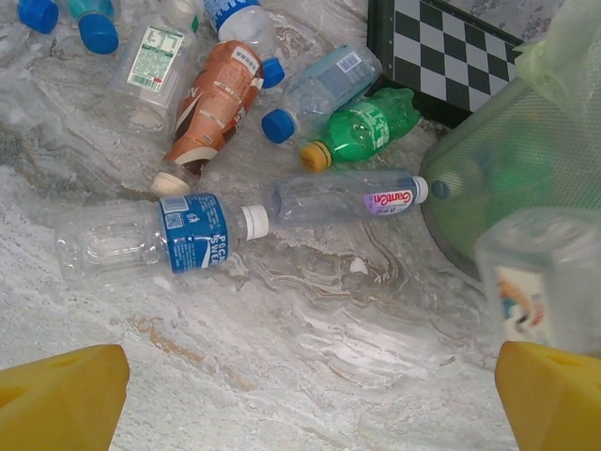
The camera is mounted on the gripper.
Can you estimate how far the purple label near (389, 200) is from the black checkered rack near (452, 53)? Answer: 27.6 cm or so.
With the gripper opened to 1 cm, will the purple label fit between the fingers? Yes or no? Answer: No
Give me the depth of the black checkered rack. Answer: Around 50.9 cm.
